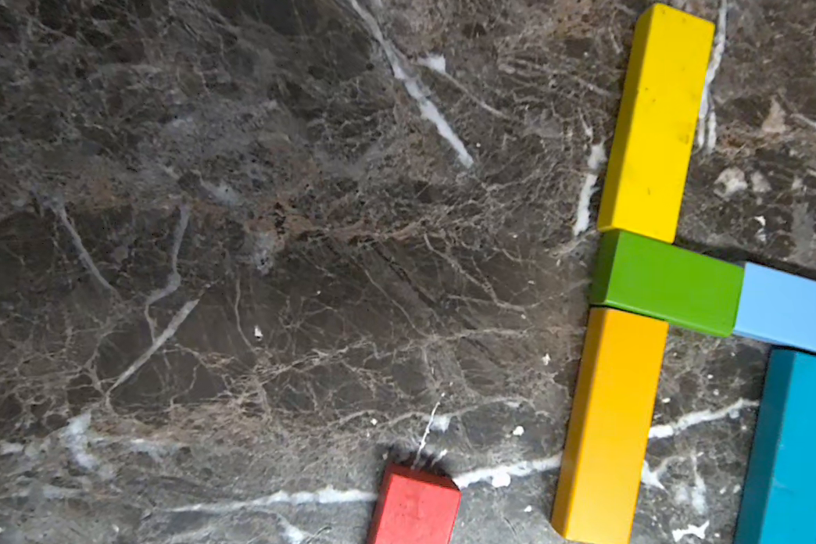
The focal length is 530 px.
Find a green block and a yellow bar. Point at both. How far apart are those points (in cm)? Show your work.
Green block: pixel (655, 280), depth ~ 22.0 cm
Yellow bar: pixel (655, 118), depth ~ 22.0 cm
Difference in the image plane ~ 6.4 cm
Depth difference = 22.0 - 22.0 = 0.0 cm
Straight-line distance = sqrt(difference in the image plane**2 + depth difference**2) = sqrt(6.4**2 + 0.0**2) = 6.4 cm
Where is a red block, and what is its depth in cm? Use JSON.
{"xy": [405, 541], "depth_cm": 20.4}
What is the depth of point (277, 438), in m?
0.209
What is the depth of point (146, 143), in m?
0.201
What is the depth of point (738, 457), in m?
0.244
